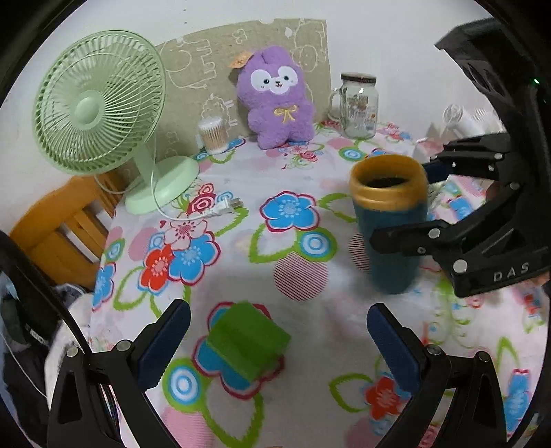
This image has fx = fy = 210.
Checking: how far is the green block @ (249, 339) from my camera right now (cm)? Reply in plain English.
Roughly 13.3 cm from the viewpoint.
Quick one: the point at (157, 192) nearer the lens than the cup @ (391, 221)? Write 1 for yes and 0 for no.
0
If I'm looking through this camera, how far away is the point at (303, 175) (cm)? Reply in plain English.
31.9 cm from the camera.
